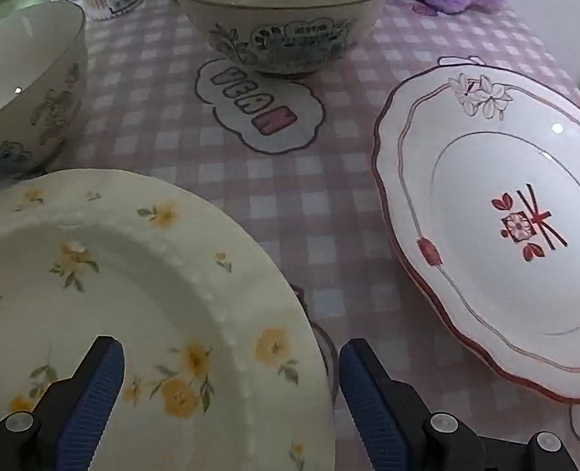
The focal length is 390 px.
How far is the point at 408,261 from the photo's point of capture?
126 millimetres

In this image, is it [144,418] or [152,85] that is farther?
[152,85]

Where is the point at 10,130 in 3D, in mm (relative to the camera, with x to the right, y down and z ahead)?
(-117, -47, 130)

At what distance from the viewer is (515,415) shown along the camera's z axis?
0.129 m

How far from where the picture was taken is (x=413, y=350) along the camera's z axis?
14.4 centimetres

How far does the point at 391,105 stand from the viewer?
165mm

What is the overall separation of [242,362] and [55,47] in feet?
0.642

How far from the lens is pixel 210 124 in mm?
203

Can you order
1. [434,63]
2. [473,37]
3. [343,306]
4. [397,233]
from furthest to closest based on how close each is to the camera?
[473,37] > [434,63] > [343,306] > [397,233]

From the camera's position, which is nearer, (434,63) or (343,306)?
(343,306)

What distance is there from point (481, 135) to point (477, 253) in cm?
7.0

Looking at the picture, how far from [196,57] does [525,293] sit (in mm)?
240

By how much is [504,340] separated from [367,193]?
0.305 ft

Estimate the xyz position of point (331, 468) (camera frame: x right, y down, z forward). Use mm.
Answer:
(14, 64, 94)

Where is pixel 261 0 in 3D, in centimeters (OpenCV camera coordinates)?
(-1.3, -15.0, 21.6)

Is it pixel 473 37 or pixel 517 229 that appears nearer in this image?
pixel 517 229

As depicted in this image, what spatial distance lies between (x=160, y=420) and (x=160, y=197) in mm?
81

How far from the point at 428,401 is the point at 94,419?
116 millimetres

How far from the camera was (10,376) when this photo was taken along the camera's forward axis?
0.123 m

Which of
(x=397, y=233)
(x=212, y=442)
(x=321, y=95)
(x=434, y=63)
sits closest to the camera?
(x=212, y=442)

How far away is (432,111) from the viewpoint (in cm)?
17.6

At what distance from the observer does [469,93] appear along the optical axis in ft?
0.605

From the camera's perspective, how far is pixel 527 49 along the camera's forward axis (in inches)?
10.33
